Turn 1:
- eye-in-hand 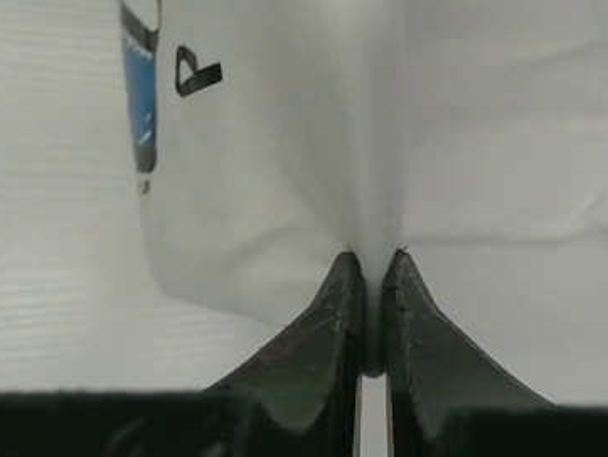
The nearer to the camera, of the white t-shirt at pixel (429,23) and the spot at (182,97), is the spot at (182,97).
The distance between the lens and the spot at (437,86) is 304 mm.
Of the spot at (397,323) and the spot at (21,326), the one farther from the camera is the spot at (21,326).
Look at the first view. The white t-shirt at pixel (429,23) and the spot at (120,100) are 142 mm apart.
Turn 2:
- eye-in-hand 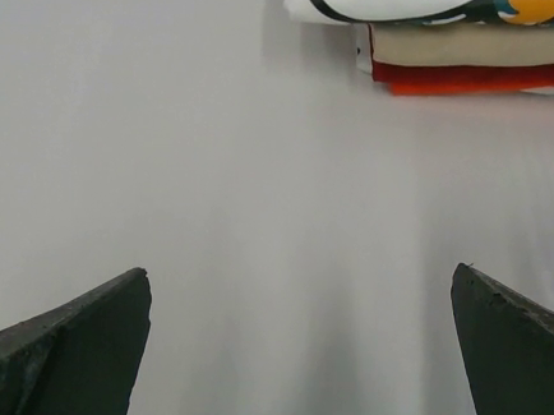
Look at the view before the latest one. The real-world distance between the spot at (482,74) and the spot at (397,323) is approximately 232 mm.
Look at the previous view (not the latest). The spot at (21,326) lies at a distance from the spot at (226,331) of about 86 mm.
